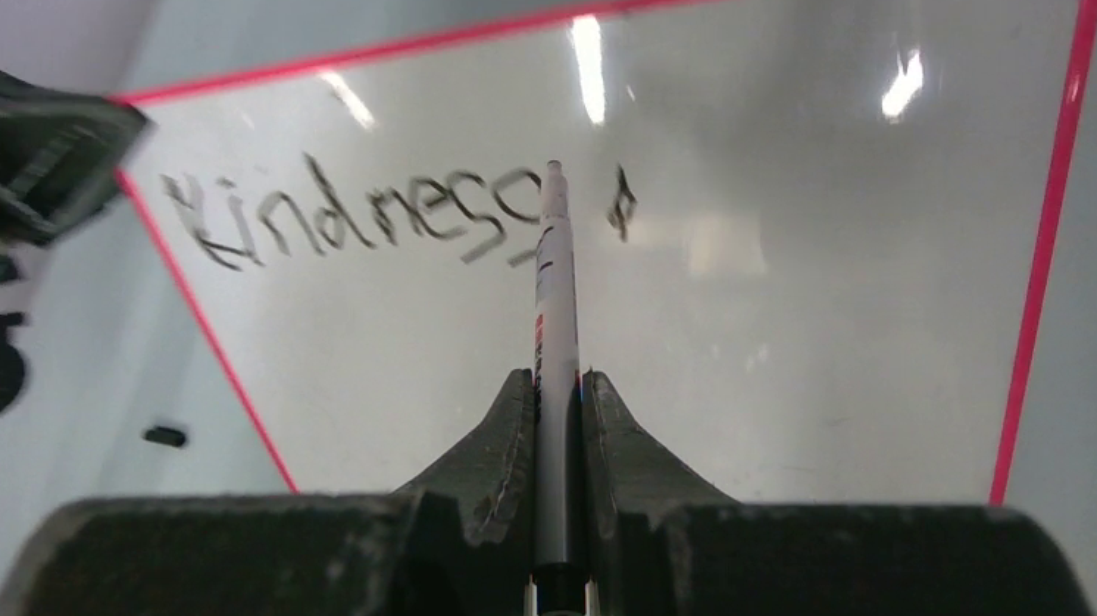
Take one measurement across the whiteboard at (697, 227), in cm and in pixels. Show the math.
Actual size ≈ 41.5 cm
Endpoints: (150, 227), (1053, 227)
Size in pixels = 1053 - 150 = 903 px
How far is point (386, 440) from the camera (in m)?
0.38
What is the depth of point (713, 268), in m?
0.27
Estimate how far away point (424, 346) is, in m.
0.33
